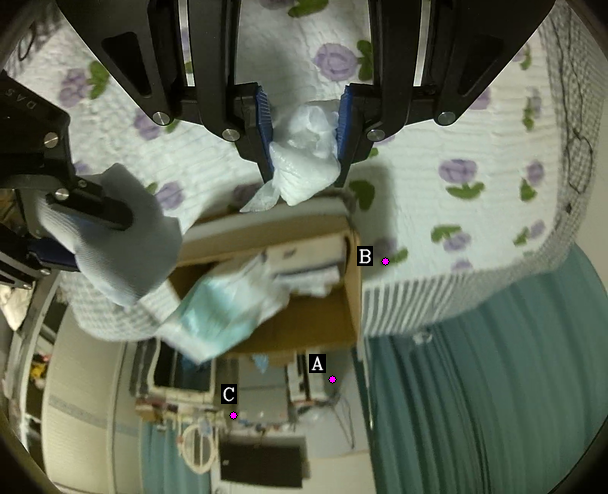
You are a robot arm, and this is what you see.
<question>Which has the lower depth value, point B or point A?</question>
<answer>point B</answer>
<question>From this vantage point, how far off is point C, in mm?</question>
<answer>1590</answer>
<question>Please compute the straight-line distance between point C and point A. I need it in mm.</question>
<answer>981</answer>
